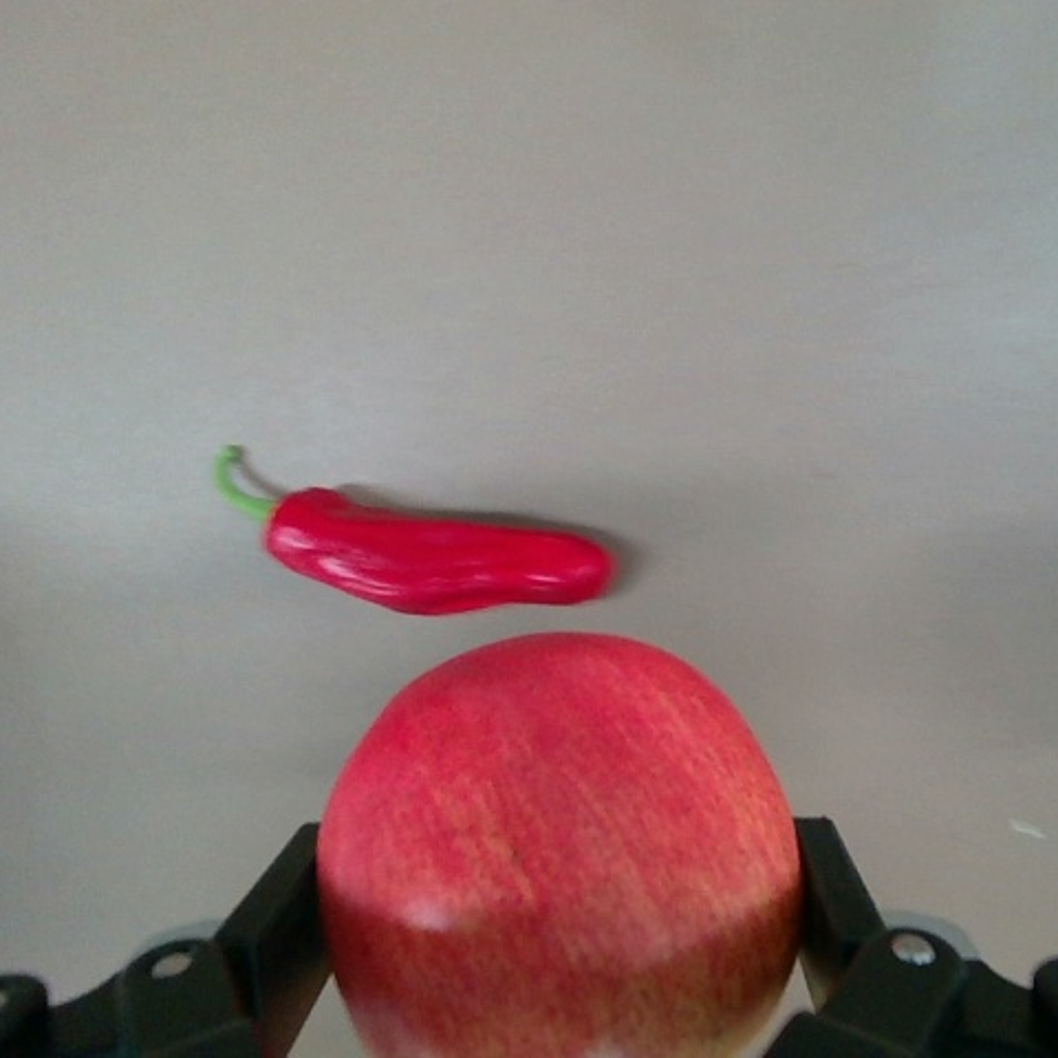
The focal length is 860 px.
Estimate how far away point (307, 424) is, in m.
0.357
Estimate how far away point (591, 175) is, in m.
0.318
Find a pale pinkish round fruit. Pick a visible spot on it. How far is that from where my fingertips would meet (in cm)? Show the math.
Where the fingertips would meet: pixel (568, 843), depth ≈ 16.4 cm
Pale pinkish round fruit: pixel (563, 865), depth ≈ 10.7 cm
Forward = object depth − fingertip depth = 10.7 − 16.4 = -5.7 cm
Right of the fingertips ≈ 0.3 cm
Down from the fingertips ≈ -1.8 cm
Total distance = √(forward² + right² + down²) = √((-5.7)² + 0.3² + (-1.8)²) = 6.0 cm
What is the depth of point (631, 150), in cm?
31.3
